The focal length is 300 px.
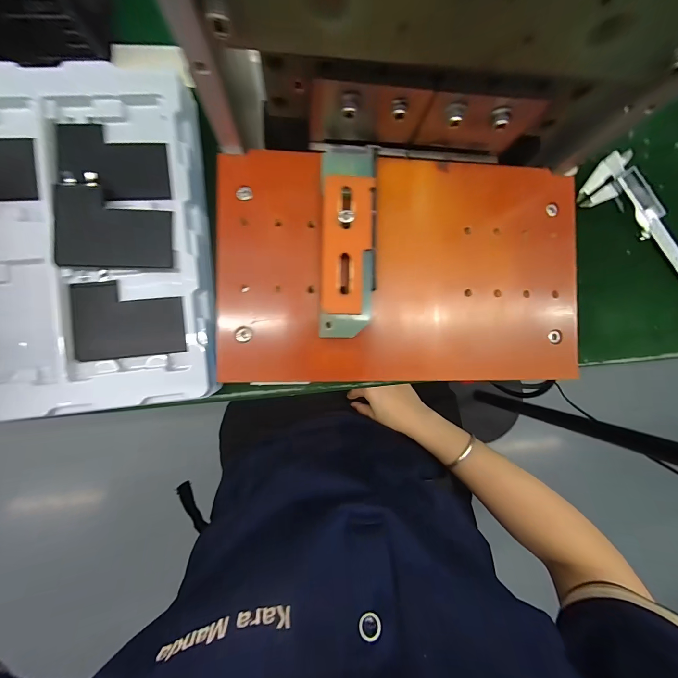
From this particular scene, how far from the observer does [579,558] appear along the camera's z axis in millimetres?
289

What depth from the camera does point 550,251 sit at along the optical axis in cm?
19.9

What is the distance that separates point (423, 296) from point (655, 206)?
32.5cm

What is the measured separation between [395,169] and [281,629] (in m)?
0.262

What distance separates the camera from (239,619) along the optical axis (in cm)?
15.5

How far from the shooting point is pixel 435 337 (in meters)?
0.191

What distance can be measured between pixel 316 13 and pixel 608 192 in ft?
1.185

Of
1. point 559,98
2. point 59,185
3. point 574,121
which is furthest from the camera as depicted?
point 59,185

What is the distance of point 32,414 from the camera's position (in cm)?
23.8

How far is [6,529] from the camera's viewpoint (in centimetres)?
42.4

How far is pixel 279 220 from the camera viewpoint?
18.4 centimetres

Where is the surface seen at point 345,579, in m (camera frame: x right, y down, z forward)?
(0.004, 0.142, 0.179)

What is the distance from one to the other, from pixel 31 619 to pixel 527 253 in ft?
2.564

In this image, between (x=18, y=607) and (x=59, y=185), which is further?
(x=18, y=607)

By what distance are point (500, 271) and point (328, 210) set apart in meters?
0.117

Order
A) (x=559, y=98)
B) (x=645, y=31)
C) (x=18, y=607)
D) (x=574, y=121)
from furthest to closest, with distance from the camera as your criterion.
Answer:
(x=18, y=607) → (x=574, y=121) → (x=559, y=98) → (x=645, y=31)

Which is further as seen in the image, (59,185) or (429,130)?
(59,185)

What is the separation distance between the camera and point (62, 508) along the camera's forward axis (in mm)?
492

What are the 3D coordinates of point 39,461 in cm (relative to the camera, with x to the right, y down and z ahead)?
(-45.7, 18.7, 46.0)

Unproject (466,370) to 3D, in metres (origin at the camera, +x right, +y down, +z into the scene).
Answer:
(0.081, 0.020, 0.191)

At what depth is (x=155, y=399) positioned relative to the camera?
0.814 ft

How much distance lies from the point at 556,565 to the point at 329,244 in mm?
381

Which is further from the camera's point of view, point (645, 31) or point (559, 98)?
point (559, 98)
